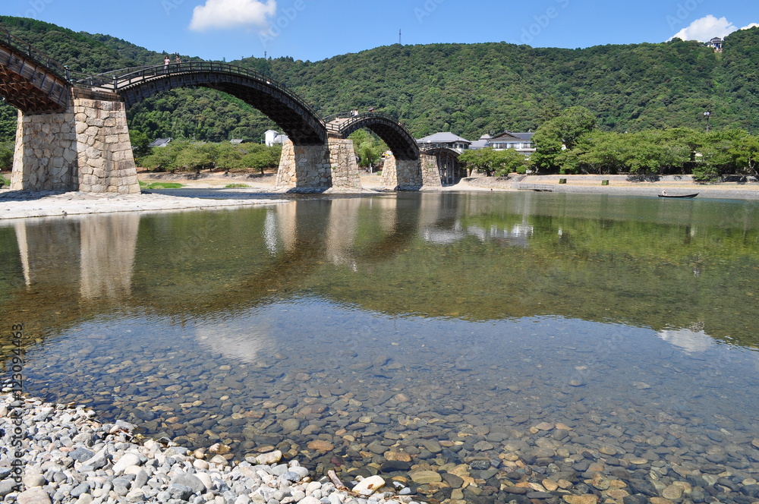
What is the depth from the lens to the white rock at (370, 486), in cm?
389.3
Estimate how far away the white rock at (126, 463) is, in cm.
384.4
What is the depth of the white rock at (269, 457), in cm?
419.1
